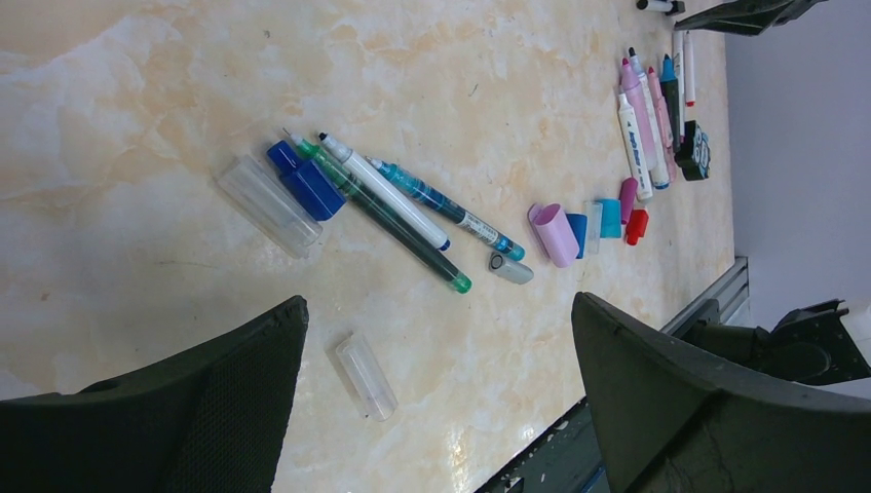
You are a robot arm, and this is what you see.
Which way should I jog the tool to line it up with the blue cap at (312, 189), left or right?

left

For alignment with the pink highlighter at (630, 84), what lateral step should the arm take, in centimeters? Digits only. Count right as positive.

16.2

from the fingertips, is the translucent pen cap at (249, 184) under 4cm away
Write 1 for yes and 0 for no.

0

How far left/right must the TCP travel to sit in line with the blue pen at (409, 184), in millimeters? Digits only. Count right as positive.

-16

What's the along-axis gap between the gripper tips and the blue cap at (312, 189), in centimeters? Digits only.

4.5

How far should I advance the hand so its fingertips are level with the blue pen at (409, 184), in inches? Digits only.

3.0

